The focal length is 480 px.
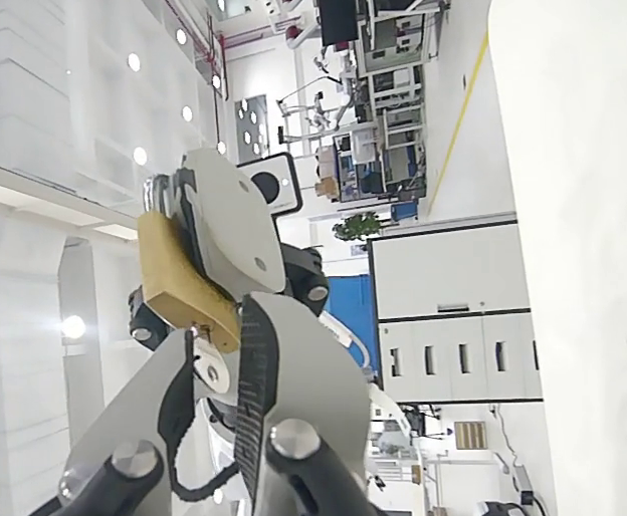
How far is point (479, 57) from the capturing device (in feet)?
12.614

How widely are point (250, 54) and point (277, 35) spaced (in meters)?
0.454

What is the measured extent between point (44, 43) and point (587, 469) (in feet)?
20.128

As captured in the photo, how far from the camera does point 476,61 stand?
3965 mm

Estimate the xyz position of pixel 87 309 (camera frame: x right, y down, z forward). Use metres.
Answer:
(-2.426, 0.515, 5.026)

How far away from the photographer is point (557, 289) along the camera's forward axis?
0.476 m

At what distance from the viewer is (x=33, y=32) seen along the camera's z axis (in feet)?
16.121

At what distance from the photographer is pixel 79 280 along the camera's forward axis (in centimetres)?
499.1

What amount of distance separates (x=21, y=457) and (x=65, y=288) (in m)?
1.836

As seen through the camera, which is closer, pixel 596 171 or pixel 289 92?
pixel 596 171

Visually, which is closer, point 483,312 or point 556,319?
point 556,319

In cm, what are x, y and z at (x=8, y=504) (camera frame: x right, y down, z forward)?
(-280.8, 231.9, 382.1)

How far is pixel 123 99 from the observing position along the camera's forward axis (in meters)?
6.061

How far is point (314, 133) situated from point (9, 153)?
373.5cm

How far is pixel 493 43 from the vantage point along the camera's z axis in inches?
22.54

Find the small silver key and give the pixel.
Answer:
(212, 370)

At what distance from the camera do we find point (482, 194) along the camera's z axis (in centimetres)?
399.6

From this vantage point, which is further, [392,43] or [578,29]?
[392,43]
